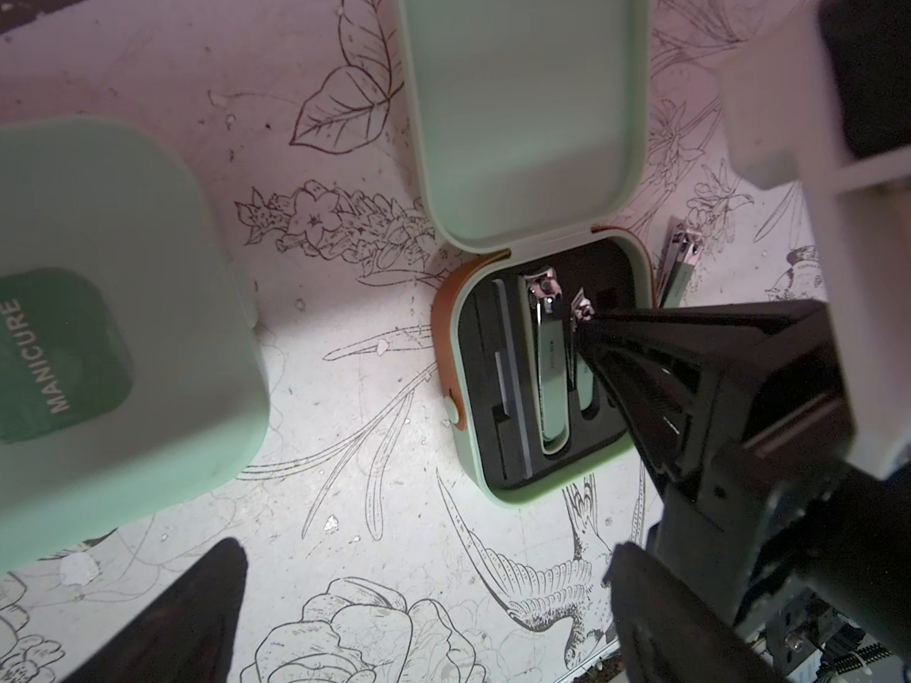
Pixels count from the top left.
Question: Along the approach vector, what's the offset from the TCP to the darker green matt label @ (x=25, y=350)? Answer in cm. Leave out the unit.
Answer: 3.4

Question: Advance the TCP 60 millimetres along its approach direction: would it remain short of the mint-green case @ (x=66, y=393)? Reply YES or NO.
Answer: NO.

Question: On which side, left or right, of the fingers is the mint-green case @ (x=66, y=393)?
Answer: left

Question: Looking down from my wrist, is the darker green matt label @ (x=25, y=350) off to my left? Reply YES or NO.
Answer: YES.

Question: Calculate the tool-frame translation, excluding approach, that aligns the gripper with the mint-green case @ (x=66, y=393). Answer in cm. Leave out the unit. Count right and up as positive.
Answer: -10.2, 2.2

